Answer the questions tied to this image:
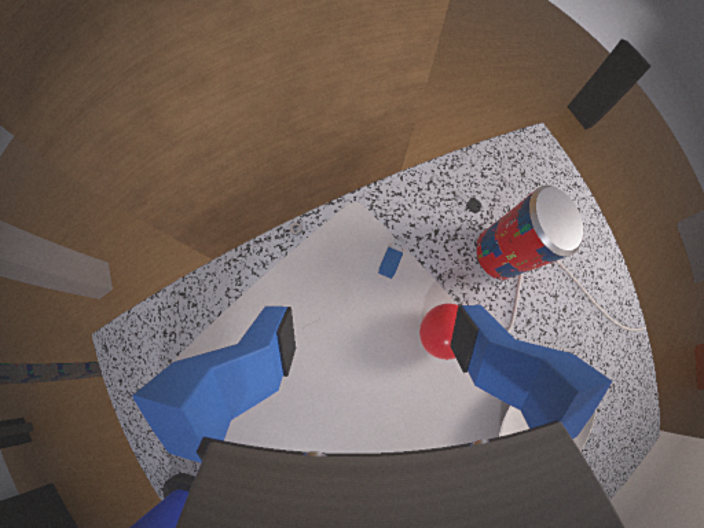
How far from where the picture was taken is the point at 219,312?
0.944ft

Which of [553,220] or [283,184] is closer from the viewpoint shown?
[553,220]

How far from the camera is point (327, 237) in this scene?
1.008 feet

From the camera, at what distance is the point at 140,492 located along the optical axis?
0.763 m

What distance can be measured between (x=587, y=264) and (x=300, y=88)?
2.002 feet

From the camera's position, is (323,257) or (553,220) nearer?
(553,220)

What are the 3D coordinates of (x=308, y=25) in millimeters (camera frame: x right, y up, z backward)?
(-75, 411, -343)

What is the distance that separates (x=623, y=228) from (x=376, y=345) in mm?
1855

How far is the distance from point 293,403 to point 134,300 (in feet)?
3.958

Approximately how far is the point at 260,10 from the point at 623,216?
2031 mm

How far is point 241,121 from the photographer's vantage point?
0.489 metres

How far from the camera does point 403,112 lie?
27.87 inches

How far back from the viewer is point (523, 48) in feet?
4.721

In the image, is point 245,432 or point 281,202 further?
point 281,202

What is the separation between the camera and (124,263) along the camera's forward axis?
103.7 centimetres

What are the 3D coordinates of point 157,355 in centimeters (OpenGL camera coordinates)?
(-24.7, -11.6, -27.4)

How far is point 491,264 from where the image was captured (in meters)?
0.273
